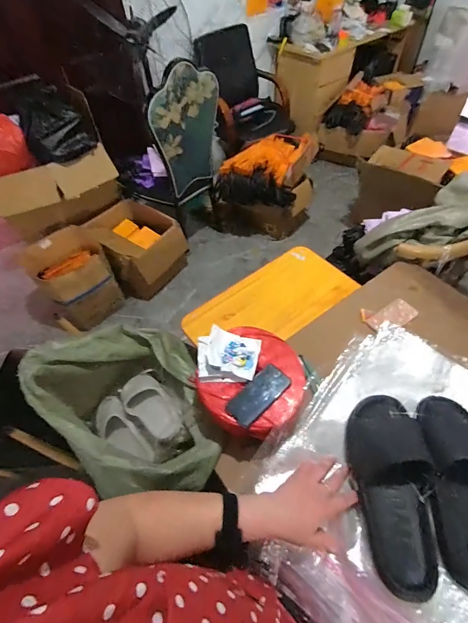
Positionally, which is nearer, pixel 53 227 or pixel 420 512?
pixel 420 512

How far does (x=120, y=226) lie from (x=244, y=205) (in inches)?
34.99

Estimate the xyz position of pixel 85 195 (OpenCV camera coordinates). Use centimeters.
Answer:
(-98.9, -77.9, 209.8)

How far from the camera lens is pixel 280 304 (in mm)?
1164

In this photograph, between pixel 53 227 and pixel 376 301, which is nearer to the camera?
pixel 376 301

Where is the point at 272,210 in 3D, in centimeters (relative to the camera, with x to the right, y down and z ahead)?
(27.3, -72.6, 224.7)

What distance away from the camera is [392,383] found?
0.604 m

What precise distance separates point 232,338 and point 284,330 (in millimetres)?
262

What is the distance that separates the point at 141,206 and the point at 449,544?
89.48 inches

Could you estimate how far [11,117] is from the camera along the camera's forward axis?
1875 millimetres

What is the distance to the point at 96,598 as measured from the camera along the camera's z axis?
204mm

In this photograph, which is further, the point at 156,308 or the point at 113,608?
the point at 156,308

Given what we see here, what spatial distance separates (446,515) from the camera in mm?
467

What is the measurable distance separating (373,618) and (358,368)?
368 mm

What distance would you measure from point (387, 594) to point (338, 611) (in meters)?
0.077

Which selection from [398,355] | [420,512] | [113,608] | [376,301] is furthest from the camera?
[376,301]

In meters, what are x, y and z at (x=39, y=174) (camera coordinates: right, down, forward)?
(-1.182, -0.831, 1.902)

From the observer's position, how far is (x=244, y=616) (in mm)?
277

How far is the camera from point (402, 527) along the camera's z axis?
1.516 ft

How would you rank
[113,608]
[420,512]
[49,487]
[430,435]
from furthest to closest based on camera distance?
[430,435], [420,512], [49,487], [113,608]

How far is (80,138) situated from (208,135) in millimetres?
773

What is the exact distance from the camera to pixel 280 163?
2114 millimetres

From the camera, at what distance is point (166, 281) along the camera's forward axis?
7.001 ft
